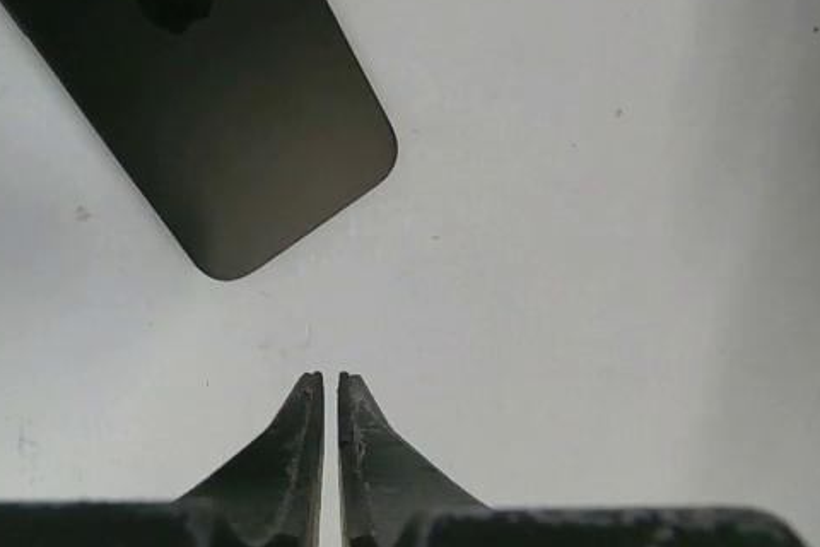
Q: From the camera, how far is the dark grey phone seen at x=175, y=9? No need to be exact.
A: approximately 170 mm
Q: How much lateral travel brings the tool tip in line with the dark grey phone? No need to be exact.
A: left by 39 mm
